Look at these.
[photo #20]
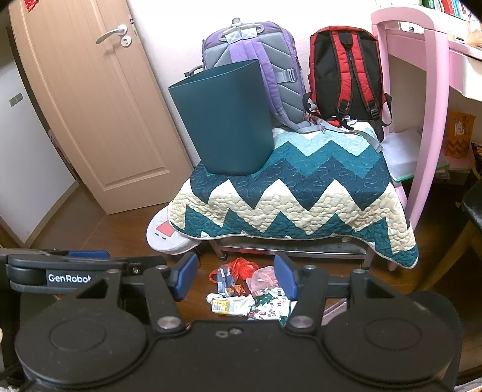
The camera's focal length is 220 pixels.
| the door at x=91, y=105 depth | 90.5 centimeters |
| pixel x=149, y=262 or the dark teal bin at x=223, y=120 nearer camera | Pixel x=149, y=262 |
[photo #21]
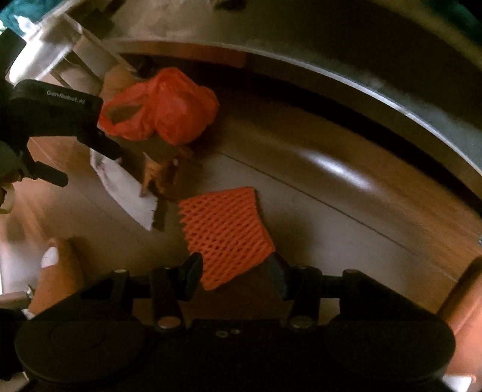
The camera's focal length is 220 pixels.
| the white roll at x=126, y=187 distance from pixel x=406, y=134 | 29.2 centimeters |
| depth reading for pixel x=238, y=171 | 24.5 centimeters |
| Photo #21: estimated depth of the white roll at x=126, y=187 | 25.1 centimeters |
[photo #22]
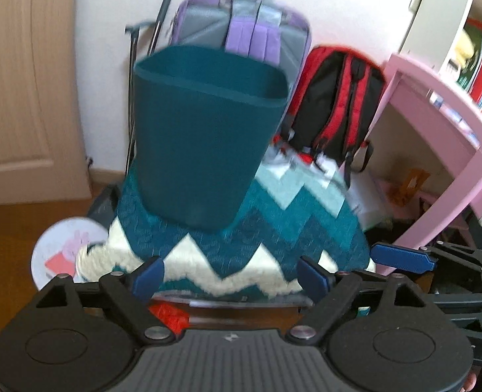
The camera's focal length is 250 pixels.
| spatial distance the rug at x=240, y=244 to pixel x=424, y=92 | 65.0 centimeters |
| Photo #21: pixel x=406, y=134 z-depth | 12.5 centimeters |
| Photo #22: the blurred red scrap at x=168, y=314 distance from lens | 66.2 centimeters |
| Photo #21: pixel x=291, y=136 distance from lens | 23.5 centimeters |
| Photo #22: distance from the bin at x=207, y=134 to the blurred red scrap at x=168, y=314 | 58.2 centimeters |
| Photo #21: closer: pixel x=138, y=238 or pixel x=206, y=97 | Pixel x=206, y=97 |
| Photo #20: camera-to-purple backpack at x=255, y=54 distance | 59.3 centimeters |
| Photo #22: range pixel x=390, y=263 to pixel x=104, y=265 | 48.3 centimeters |
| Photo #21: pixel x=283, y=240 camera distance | 22.8 centimeters |
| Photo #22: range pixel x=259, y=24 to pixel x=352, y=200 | 51.8 centimeters |
